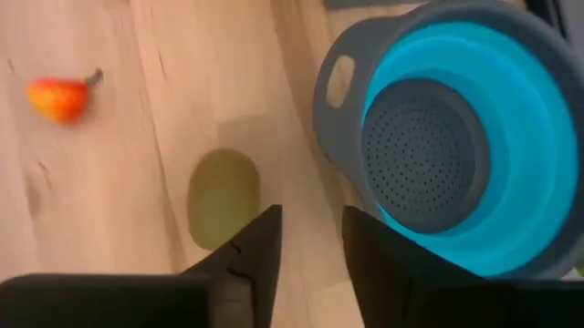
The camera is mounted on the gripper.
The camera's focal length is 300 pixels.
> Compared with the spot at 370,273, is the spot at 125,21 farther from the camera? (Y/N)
Y
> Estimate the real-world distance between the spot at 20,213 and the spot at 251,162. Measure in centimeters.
16.5 cm
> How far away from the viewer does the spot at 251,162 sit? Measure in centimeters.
23.3 cm
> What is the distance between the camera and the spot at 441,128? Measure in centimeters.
24.9 cm
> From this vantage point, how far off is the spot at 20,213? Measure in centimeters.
20.6 cm
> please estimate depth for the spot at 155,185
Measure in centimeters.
22.6 cm
